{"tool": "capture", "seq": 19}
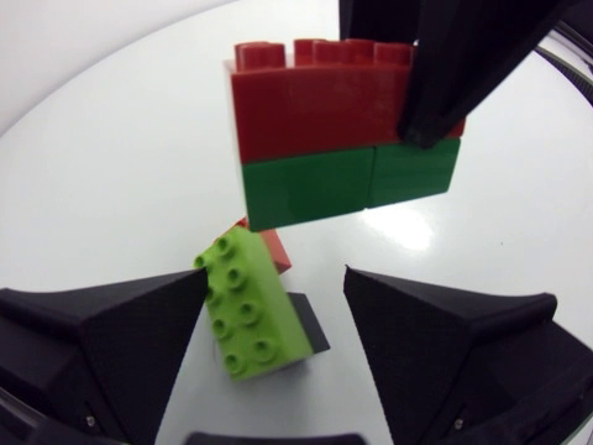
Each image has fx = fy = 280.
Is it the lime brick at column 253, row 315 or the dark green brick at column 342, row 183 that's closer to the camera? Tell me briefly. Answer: The dark green brick sits closer.
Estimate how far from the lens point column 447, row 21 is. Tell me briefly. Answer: It's roughly 0.037 meters from the lens.
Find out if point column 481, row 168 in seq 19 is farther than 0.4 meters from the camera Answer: No
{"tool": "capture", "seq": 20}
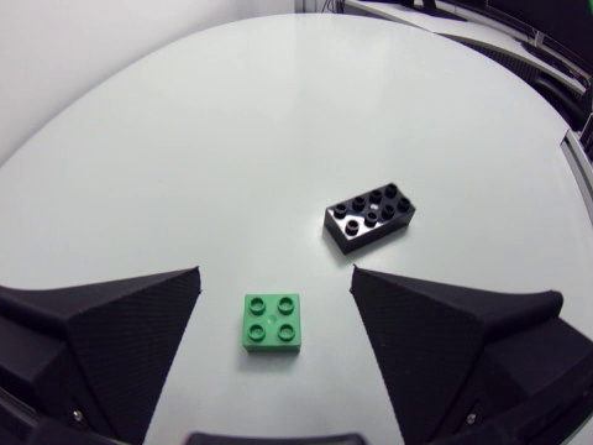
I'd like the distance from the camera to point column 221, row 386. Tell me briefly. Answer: Around 0.140 meters.
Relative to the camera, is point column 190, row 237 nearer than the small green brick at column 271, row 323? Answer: No
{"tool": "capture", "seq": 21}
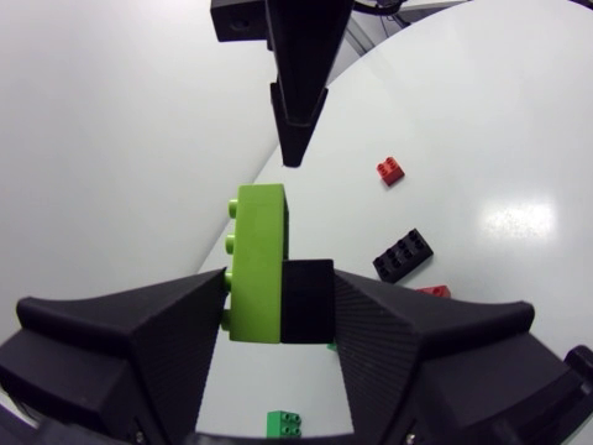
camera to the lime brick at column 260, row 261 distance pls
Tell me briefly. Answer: I'd estimate 0.105 meters.
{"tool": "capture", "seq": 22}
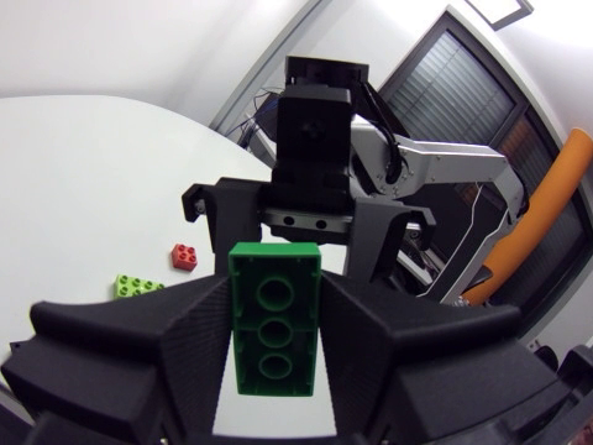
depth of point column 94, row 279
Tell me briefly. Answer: I'd say 0.261 meters.
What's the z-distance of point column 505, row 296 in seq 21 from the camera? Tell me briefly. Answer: Depth: 0.193 meters.
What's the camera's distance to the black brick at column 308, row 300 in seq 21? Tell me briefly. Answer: Close to 0.100 meters.
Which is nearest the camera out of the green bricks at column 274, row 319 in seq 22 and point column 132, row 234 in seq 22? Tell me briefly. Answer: I'd say the green bricks at column 274, row 319 in seq 22.
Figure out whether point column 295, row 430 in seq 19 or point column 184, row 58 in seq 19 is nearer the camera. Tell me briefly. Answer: The closer one is point column 295, row 430 in seq 19.
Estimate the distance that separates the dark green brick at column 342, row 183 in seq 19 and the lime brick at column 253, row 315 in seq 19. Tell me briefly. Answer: Close to 0.065 meters.
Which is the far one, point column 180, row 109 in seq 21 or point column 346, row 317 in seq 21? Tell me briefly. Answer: Point column 180, row 109 in seq 21, it's more distant.
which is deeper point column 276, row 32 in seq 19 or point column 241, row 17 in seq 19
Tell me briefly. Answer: Point column 241, row 17 in seq 19, I'd say.
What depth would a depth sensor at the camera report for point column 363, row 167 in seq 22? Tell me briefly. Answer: Around 0.261 meters.
